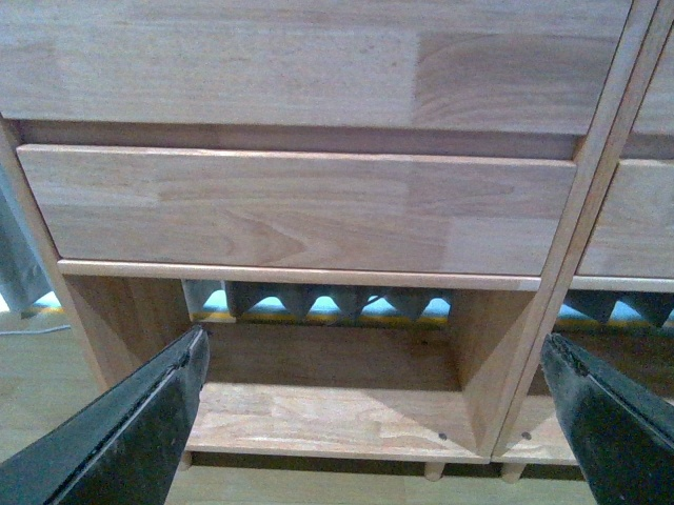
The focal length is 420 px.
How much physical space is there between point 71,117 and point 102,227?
0.121 metres

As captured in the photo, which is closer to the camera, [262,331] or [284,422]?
[284,422]

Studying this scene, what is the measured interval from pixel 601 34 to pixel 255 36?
28.5 centimetres

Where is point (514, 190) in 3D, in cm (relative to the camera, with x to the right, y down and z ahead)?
(17.6, -6.7, 41.4)

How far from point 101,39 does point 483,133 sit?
0.345 meters

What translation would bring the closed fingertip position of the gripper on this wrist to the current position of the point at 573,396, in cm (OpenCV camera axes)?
(4.2, 0.8, -1.2)

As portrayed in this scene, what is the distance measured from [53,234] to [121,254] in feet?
0.251

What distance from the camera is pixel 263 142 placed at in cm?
40.2

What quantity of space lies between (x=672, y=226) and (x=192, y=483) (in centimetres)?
82.8

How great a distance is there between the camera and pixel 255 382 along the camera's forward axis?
79.0cm

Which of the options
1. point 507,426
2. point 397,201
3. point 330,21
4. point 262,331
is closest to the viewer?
point 330,21

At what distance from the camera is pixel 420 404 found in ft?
2.454

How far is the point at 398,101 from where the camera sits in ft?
1.215

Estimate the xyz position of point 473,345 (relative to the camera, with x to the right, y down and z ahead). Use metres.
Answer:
(0.225, 0.144, 0.689)

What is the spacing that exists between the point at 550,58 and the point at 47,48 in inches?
16.88

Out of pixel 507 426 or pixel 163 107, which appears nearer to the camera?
pixel 163 107

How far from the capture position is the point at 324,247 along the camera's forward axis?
46.0 cm

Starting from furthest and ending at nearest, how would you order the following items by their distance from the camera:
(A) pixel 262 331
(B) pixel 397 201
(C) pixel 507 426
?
(A) pixel 262 331, (C) pixel 507 426, (B) pixel 397 201

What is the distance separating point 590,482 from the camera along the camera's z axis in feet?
0.283

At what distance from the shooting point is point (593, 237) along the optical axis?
44.5 centimetres

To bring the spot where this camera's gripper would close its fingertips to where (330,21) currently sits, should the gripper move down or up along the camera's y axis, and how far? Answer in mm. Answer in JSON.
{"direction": "up", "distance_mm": 214}

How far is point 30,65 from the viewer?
36.7cm

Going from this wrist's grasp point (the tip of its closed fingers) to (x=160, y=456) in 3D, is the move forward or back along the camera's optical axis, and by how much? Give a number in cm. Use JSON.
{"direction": "back", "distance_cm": 2.2}

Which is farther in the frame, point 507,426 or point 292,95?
point 507,426

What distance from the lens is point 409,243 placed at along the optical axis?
17.80 inches

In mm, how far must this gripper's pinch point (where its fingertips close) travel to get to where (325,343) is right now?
795

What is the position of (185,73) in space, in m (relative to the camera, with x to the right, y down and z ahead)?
(-0.132, -0.162, 0.365)
